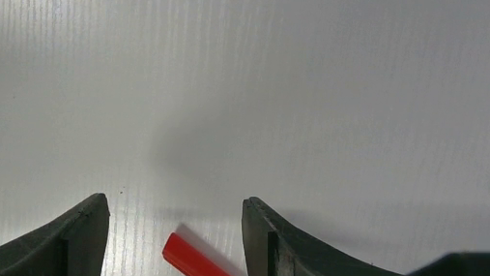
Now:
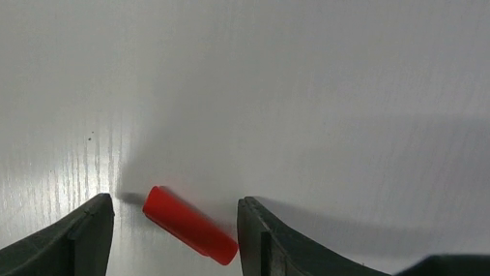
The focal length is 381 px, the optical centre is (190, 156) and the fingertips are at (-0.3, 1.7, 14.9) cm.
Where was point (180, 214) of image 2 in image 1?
[193, 256]
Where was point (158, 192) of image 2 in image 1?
[176, 237]
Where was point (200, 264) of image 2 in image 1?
out of view
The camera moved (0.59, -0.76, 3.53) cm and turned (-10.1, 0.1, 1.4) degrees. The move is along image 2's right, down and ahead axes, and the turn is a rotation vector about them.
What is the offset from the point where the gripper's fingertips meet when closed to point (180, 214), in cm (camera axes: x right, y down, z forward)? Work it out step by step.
Match in image 1: (193, 256)
Lens distortion: small
Corrected for the turn = (193, 256) rotated by (10.1, -0.1, -1.4) degrees = (194, 187)
Shift in y = 187 − 214 = -27 px
Pixels from centre = 187 − 156 = 31 px
Depth = (focal length × move down − pixels from centre × move ahead) / shift = (381 × (-0.76) − 31 × 3.53) / (-27) = (-289.56 − 109.43) / (-27) = -398.99 / (-27) = 14.8 cm
Right of the camera = (x − centre x) × depth / focal length = (180 − 190) × 14.8 / 381 = -0.4 cm
Down from the camera = (y − centre y) × depth / focal length = (214 − 156) × 14.8 / 381 = 2.3 cm
Offset = (right, down, depth) − fingertips = (-0.4, 2.3, 14.8) − (-0.3, 1.7, 14.9) = (-0.1, 0.6, -0.1) cm
Between the fingers? yes
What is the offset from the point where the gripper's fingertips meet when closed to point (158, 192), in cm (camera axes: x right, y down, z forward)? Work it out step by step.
Match in image 1: (176, 237)
Lens distortion: small
Corrected for the turn = (176, 237) rotated by (10.1, -0.1, -1.4) degrees = (177, 169)
Shift in y = 169 − 192 = -23 px
Pixels from centre = 169 − 156 = 13 px
Depth = (focal length × move down − pixels from centre × move ahead) / shift = (381 × (-0.76) − 13 × 3.53) / (-23) = (-289.56 − 45.89) / (-23) = -335.45 / (-23) = 14.6 cm
Right of the camera = (x − centre x) × depth / focal length = (158 − 190) × 14.6 / 381 = -1.2 cm
Down from the camera = (y − centre y) × depth / focal length = (192 − 156) × 14.6 / 381 = 1.4 cm
Offset = (right, down, depth) − fingertips = (-1.2, 1.4, 14.6) − (-0.3, 1.7, 14.9) = (-0.9, -0.3, -0.3) cm
Between the fingers? yes
